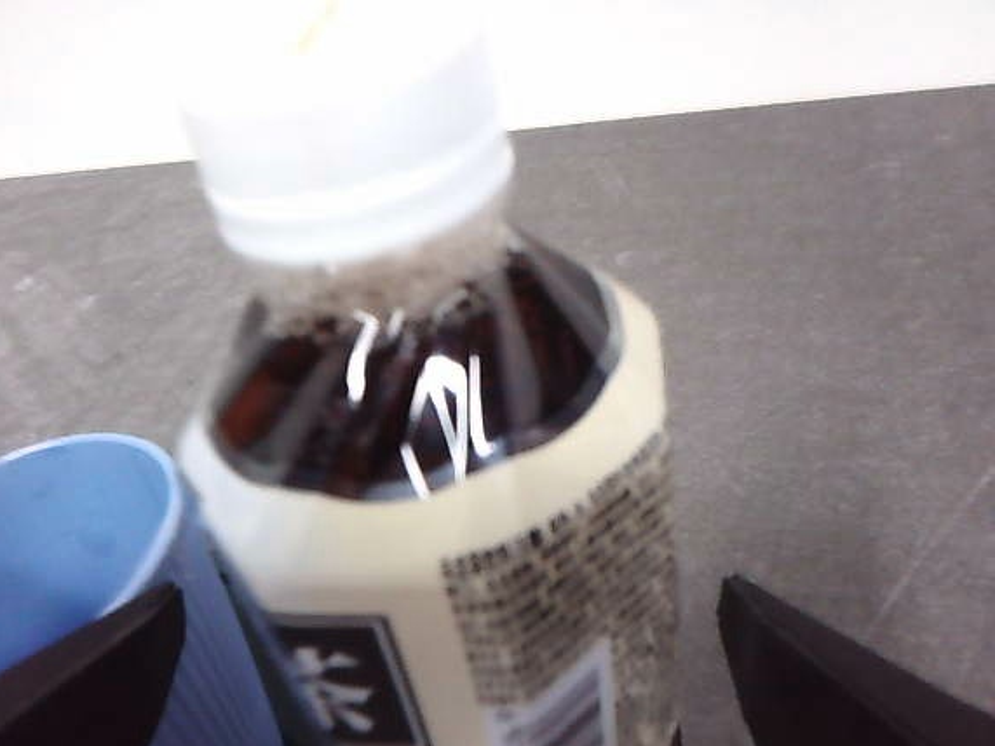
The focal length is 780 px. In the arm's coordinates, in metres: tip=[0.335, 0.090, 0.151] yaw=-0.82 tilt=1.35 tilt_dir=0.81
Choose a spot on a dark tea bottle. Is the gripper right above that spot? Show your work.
Dark tea bottle: at (438, 506)
Going straight down, the gripper lands at: (457, 604)
Offset right in the picture ≈ 0.006 m, ignoring height (the point only appears left of the landing spot because of the viewpoint)
Offset up in the picture ≈ -0.022 m, ignoring height (the point only appears above the landing spot because of the viewpoint)
Picture right, in the arm's axes = (cos(yaw), sin(yaw)) = (cos(-0.82), sin(-0.82)) = (0.682, -0.731)
Picture up, in the arm's axes = (-sin(yaw), cos(yaw)) = (0.731, 0.682)
Move = offset right × picture right + offset up × picture up = 0.006 × (0.682, -0.731) + (-0.022) × (0.731, 0.682) = (-0.012, -0.019) m
Goal = tip + move = (0.335, 0.090) + (-0.012, -0.019) = (0.323, 0.071) m
Length of the move = √((-0.012)² + (-0.019)²) = 0.022 m
Lined up (within 0.02 m)? 0.022 ≥ 0.02, so no
